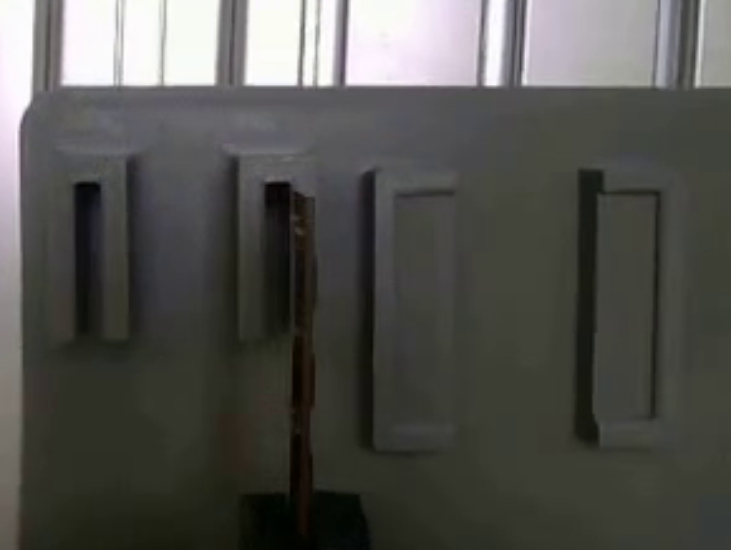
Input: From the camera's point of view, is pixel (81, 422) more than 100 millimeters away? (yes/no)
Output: Yes
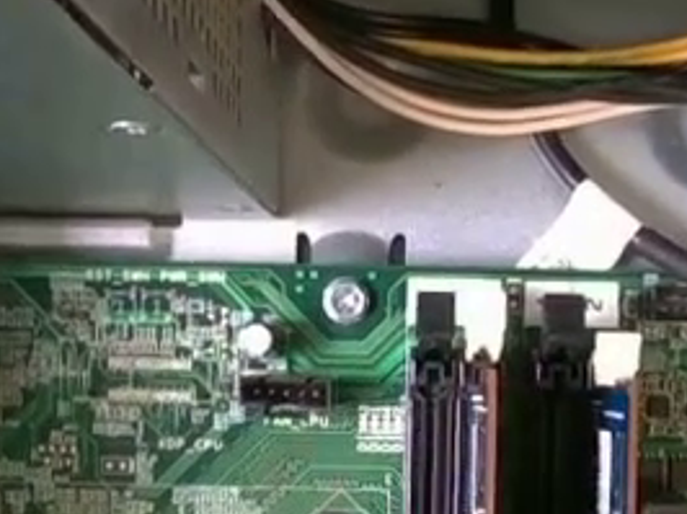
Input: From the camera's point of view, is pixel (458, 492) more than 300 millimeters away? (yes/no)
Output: No
